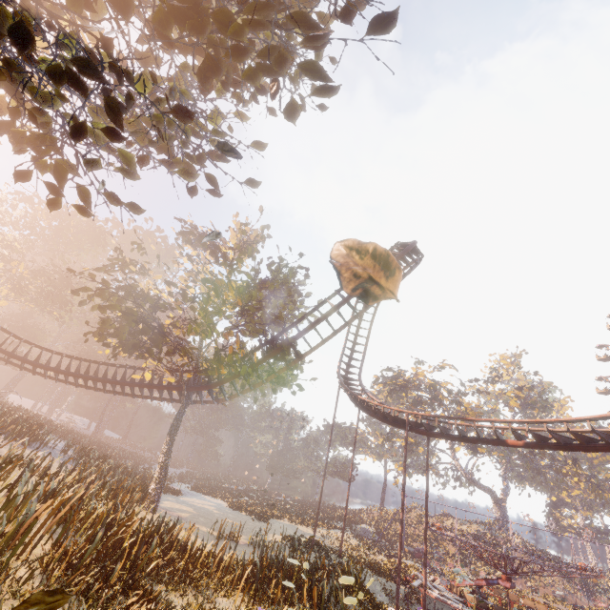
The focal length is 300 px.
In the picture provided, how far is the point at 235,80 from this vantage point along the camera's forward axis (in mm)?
5602

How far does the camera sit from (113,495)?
1466 centimetres

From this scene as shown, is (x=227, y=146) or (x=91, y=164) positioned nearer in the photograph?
(x=227, y=146)

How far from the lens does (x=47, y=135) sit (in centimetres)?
618

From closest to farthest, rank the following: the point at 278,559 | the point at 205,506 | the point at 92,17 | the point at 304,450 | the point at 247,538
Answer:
the point at 92,17 → the point at 278,559 → the point at 247,538 → the point at 205,506 → the point at 304,450

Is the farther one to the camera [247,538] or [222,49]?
[247,538]

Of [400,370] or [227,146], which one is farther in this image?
[400,370]

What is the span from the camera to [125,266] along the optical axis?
20188mm

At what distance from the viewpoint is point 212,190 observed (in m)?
7.67

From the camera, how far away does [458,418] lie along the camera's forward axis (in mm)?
16156

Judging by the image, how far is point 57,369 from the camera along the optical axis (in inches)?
949

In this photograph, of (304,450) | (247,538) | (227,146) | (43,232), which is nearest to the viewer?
(227,146)

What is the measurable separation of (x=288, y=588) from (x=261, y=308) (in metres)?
13.4

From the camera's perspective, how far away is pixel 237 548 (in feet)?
56.4

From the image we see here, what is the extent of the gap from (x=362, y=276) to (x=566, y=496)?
8814 cm

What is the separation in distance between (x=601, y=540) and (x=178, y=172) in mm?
94331

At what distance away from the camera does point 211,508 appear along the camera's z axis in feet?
87.5

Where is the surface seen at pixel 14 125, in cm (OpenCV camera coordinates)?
(-560, -347, 588)

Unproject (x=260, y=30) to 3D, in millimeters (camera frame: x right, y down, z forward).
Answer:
(-573, -3553, 3941)

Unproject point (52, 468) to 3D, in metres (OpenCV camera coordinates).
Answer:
(-13.22, 8.57, 15.99)

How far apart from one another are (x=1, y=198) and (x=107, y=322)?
38.4 m

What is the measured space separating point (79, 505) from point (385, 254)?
14178mm

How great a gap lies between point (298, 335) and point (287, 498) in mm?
53003
